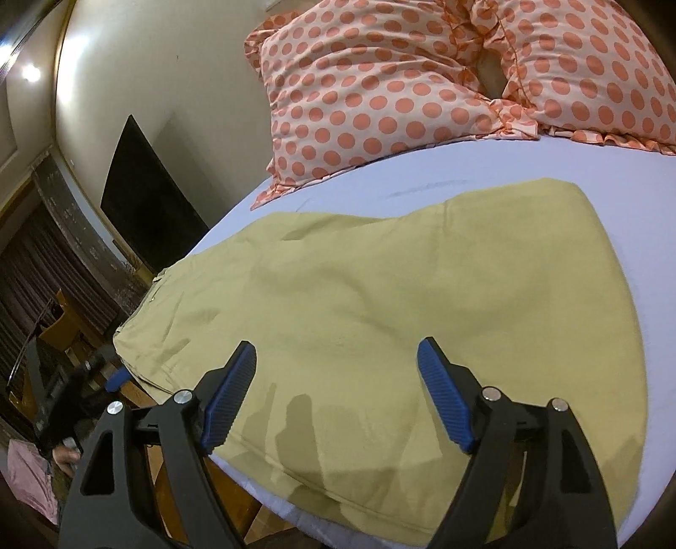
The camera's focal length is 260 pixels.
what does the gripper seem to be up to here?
it seems to be handling or folding the yellowish-green cloth laid out on the bed.
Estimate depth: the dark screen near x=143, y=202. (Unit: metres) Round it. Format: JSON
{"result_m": 0.78}
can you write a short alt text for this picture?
a tilted view of a bedroom with black gripper fingers over a bed, a yellowish-green cloth and polka-dot pillows.
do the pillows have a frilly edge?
yes, they have ruffled edges
